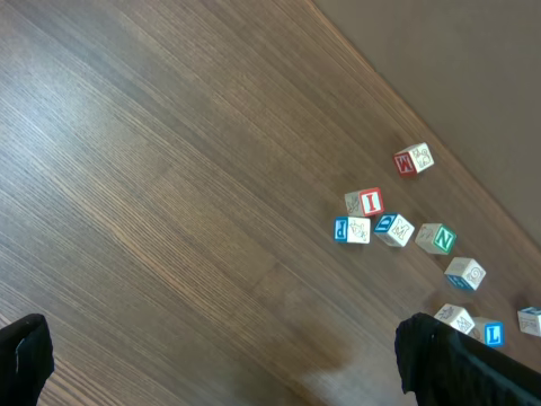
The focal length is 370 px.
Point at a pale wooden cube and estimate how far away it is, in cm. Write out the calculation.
Location: (463, 272)
Edges: (457, 287), (472, 259)
Apparent size = sqrt((472 - 457)**2 + (287 - 259)**2) = 32 px
Physical size ~ 4.2 cm
Depth = focal length * physical size / apparent size = 370 * 4.2 / 32 = 48.6 cm
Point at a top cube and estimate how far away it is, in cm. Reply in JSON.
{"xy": [414, 158], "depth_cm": 45.9}
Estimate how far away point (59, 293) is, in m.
0.367
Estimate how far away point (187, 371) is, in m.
0.396
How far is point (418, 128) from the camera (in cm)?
50.3
